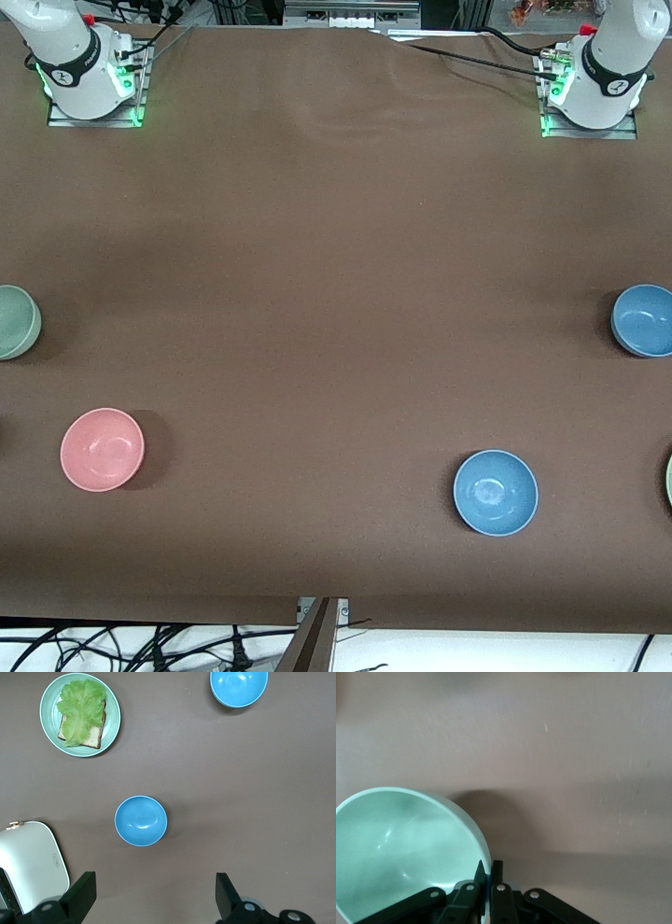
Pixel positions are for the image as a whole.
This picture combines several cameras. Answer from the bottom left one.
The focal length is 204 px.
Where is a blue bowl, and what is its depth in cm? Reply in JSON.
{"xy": [141, 820], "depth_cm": 56.7}
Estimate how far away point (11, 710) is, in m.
0.521
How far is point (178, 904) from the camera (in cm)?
62.2
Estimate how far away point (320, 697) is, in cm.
52.6
